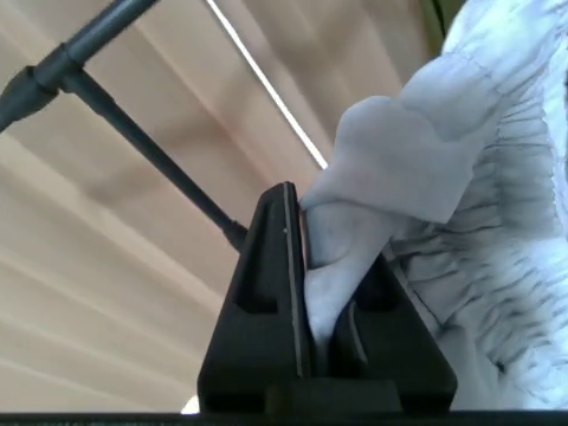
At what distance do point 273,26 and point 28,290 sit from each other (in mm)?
747

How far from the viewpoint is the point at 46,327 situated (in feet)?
2.977

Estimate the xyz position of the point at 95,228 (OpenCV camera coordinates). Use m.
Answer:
(-0.375, 0.032, 0.751)

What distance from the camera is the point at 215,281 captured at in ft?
3.052

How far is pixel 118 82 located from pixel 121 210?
0.254 m

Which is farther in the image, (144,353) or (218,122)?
(144,353)

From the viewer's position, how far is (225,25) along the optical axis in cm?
55.4

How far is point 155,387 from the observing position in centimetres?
120.0

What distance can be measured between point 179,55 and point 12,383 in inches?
40.35

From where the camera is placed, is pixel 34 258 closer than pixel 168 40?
No

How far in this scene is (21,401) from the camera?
1084mm

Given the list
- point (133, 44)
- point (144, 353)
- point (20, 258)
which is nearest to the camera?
point (133, 44)

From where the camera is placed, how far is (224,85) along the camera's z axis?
61.3 cm

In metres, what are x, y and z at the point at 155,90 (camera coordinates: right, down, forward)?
(-0.203, -0.194, 0.600)

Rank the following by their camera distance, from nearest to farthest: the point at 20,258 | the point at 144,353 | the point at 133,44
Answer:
the point at 133,44
the point at 20,258
the point at 144,353

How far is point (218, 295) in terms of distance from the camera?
0.966 meters

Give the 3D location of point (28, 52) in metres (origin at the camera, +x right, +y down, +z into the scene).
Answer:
(-0.355, -0.224, 0.520)

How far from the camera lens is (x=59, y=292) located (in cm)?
84.2

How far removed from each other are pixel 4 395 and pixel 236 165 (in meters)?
0.982

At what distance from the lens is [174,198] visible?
73.1 centimetres

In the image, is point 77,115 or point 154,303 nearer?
point 77,115

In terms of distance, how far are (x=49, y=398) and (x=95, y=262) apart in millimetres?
609

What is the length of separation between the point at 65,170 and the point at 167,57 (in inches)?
10.77
